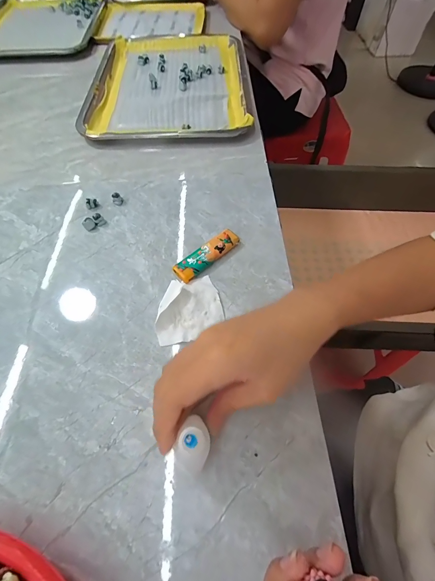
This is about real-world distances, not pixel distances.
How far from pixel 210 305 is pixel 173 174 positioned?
8.20 inches

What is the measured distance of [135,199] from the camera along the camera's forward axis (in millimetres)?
343

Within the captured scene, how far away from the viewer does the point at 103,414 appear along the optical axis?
0.217 metres

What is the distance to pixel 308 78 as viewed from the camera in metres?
0.779

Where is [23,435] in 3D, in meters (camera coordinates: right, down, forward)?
(-0.151, 0.112, 0.210)

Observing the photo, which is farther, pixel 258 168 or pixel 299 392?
pixel 258 168

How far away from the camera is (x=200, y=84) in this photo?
0.477 m

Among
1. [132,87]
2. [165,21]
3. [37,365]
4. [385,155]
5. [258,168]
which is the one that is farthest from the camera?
[385,155]

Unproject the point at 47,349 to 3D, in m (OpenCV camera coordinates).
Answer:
(-0.155, 0.053, 0.245)

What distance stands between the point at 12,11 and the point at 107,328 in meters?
0.891

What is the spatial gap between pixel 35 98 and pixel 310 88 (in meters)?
0.730

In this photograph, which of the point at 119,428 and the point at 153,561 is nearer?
the point at 153,561

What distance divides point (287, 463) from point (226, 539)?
62 millimetres

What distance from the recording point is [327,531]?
18.0cm

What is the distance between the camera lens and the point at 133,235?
31.2cm

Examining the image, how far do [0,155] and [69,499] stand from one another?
44.3 centimetres

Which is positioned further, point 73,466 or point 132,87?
point 132,87

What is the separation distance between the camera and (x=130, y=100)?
0.450 meters

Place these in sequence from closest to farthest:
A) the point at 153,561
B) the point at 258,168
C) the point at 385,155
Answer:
1. the point at 153,561
2. the point at 258,168
3. the point at 385,155

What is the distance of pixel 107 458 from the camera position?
201 millimetres

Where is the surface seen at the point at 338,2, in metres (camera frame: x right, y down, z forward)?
(0.298, -0.710, 0.666)

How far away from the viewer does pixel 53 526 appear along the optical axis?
0.182 m

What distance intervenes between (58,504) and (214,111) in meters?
0.515
